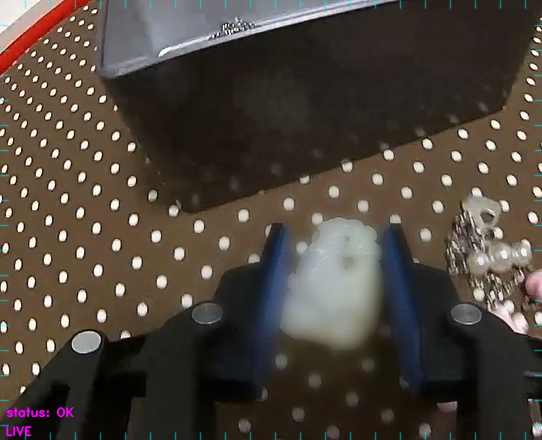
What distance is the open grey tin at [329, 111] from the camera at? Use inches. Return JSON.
{"estimate_in": 4.6}
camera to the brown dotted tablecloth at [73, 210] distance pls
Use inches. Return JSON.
{"estimate_in": 5.9}
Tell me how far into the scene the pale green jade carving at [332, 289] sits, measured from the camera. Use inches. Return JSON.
{"estimate_in": 4.4}
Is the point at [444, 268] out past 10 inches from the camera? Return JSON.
{"estimate": false}
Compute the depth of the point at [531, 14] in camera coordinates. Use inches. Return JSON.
{"estimate_in": 3.9}
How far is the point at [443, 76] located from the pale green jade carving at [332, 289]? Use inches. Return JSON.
{"estimate_in": 3.0}
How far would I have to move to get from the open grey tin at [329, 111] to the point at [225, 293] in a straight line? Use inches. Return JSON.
{"estimate_in": 2.4}
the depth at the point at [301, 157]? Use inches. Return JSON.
{"estimate_in": 5.2}
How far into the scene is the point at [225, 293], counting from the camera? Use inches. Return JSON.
{"estimate_in": 3.7}
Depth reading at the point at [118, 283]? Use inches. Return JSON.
{"estimate_in": 5.3}
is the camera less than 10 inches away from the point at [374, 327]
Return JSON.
{"estimate": true}
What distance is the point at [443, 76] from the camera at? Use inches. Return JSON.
{"estimate_in": 4.5}
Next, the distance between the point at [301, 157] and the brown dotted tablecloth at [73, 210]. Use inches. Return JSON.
{"estimate_in": 3.7}
